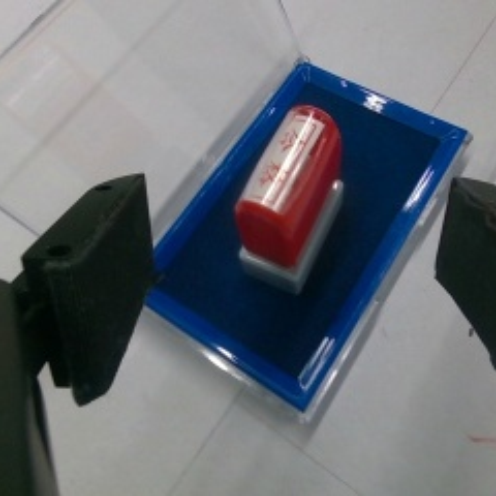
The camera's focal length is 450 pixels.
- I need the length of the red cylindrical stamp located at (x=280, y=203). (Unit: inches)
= 2
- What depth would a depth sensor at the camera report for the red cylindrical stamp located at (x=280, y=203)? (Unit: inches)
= 5
